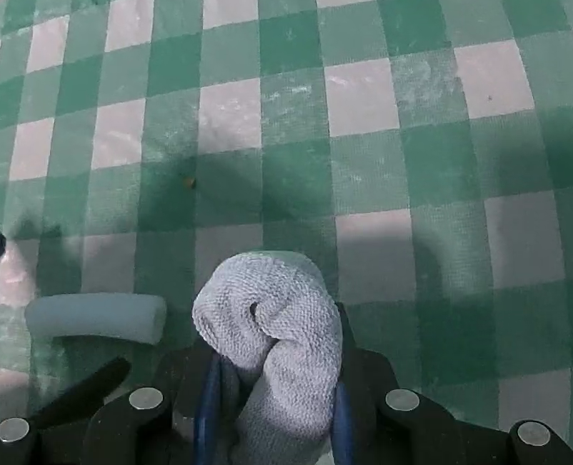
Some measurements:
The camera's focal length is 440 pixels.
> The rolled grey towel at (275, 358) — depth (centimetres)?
9.4 centimetres
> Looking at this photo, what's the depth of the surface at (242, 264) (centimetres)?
10.1 centimetres
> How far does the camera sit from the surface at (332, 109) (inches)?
7.3 inches
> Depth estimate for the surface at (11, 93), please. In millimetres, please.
224 millimetres
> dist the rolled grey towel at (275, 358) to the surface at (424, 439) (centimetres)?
3.8 centimetres
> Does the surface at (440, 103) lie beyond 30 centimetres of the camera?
No
